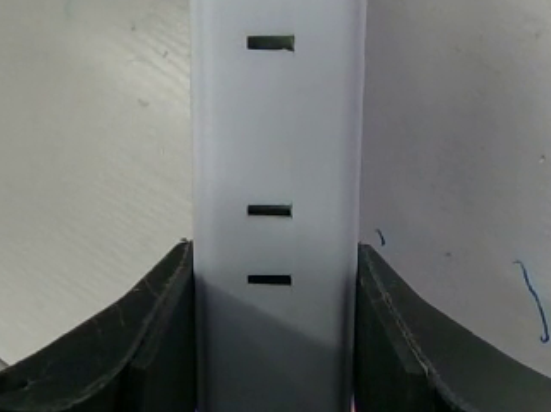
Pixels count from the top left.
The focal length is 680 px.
Question: How far into the scene is the point at (151, 363), counting from the camera? No need to be exact.
Answer: 87 millimeters

Question: Please tell me the depth of the point at (409, 72) as seen from the camera. No need to be exact.
Answer: 179 millimeters

Question: the point at (522, 253) further from lens than the point at (456, 347)
(yes/no)
Answer: Yes

Question: Camera distance of the point at (250, 388)? No need to be exact.
Answer: 126 millimeters

